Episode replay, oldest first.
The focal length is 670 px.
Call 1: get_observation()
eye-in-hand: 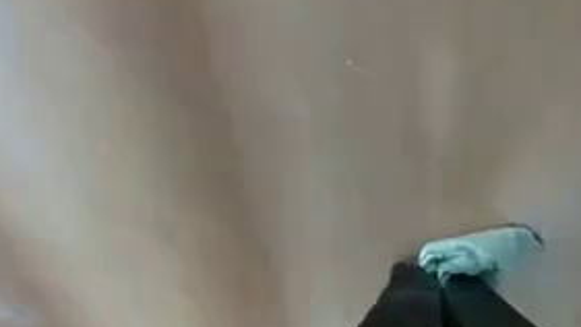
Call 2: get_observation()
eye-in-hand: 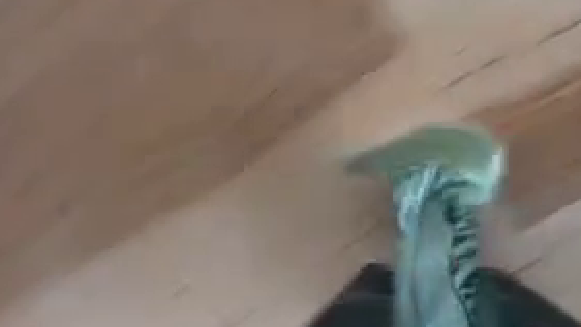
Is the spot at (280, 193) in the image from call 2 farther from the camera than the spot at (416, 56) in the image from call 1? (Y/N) Y
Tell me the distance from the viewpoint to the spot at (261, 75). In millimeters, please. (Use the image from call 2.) ~95 mm
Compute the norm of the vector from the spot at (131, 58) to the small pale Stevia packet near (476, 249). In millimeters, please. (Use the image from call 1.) ~50 mm
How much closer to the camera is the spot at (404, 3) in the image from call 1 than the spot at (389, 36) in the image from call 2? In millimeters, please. 21 mm
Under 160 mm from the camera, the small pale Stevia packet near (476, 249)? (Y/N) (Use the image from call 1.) Y
